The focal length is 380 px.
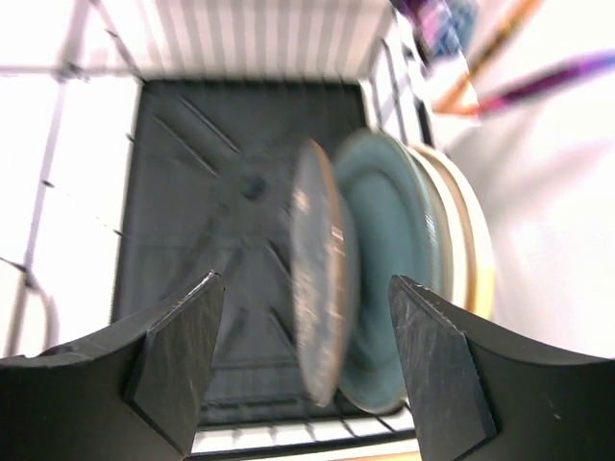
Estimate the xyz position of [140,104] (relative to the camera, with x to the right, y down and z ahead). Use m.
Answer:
(-0.208, -0.159, 0.479)

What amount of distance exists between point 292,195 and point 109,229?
0.225 meters

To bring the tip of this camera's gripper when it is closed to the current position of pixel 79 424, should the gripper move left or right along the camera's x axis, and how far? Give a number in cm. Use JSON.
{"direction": "left", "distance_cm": 3.6}

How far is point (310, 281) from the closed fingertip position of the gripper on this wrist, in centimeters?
19.0

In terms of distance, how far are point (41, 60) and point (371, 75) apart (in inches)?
17.73

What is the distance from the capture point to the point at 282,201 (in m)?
0.467

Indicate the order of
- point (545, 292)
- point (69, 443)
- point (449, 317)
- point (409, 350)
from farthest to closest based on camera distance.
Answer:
point (545, 292) > point (409, 350) > point (449, 317) > point (69, 443)

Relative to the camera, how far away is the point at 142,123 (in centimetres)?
47.0

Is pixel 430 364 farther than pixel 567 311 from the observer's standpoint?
No

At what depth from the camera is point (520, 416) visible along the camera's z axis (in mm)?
58

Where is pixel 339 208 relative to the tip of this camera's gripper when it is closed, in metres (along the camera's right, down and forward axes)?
(0.022, -0.033, 0.083)

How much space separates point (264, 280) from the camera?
429mm

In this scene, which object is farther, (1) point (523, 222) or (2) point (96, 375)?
(1) point (523, 222)

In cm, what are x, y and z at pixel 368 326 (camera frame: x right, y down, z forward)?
(5.3, 7.9, 31.0)

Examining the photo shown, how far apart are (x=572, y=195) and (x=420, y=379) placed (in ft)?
1.200

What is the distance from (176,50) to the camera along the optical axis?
1.506ft

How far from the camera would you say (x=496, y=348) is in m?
0.073

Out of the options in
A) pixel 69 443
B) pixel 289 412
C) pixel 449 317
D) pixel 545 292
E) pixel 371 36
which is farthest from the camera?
pixel 371 36

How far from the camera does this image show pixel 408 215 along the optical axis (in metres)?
0.250

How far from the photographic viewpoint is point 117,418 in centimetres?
7.0

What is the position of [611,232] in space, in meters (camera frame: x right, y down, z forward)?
(0.277, 0.003, 0.337)

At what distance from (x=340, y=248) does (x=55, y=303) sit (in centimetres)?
35.6

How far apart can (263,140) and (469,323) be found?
43.0 cm

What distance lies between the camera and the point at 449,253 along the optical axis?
0.732ft

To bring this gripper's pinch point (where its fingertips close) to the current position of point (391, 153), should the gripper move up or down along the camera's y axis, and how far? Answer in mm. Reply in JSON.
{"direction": "up", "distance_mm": 74}

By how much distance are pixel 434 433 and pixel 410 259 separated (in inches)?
6.29

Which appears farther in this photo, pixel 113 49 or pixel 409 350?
pixel 113 49
